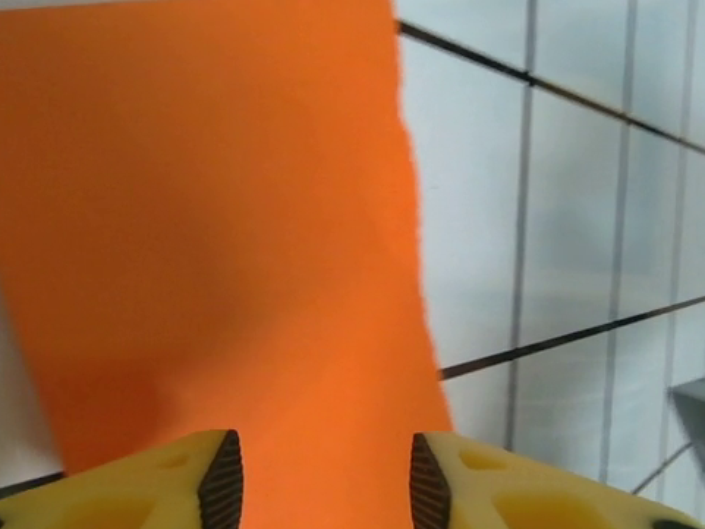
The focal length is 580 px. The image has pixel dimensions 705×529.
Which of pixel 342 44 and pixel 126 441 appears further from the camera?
pixel 342 44

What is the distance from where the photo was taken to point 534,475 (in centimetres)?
7.6

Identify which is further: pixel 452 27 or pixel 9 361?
pixel 452 27

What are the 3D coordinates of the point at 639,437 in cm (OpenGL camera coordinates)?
(16.0, -9.7, -33.5)

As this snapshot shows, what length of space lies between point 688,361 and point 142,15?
0.413m

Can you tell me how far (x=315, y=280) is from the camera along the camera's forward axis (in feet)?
0.446

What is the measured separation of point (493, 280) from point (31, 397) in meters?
0.149

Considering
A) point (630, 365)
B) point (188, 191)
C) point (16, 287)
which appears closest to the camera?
point (16, 287)

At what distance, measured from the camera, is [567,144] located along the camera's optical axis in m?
0.238

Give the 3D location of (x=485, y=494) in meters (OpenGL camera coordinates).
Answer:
(0.016, -0.028, -0.071)

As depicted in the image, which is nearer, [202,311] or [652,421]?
[202,311]

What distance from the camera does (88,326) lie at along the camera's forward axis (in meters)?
0.098

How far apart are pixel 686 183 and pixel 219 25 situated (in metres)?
0.347

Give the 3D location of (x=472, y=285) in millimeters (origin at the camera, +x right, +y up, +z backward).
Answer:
(39, -7, -192)

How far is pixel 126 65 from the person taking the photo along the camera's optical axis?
0.322 feet

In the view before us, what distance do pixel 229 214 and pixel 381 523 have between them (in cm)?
9.9

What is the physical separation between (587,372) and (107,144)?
239 millimetres

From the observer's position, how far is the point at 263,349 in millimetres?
126

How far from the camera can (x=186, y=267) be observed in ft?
0.363

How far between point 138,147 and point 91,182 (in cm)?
1.1

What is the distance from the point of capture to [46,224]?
0.091 m

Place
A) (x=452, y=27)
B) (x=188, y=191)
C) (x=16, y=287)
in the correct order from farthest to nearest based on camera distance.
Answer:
(x=452, y=27) > (x=188, y=191) > (x=16, y=287)

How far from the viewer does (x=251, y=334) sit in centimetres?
12.4
